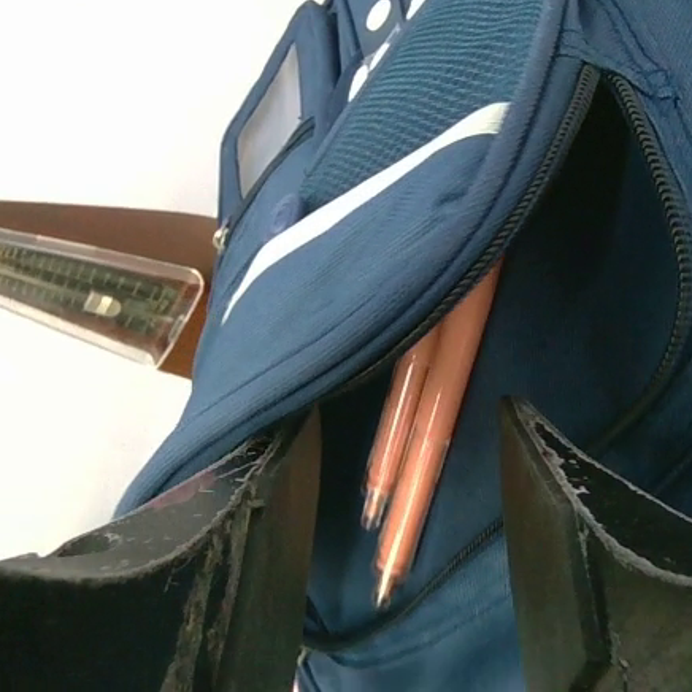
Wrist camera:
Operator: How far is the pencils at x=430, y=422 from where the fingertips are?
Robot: It measures 1.0 inches.
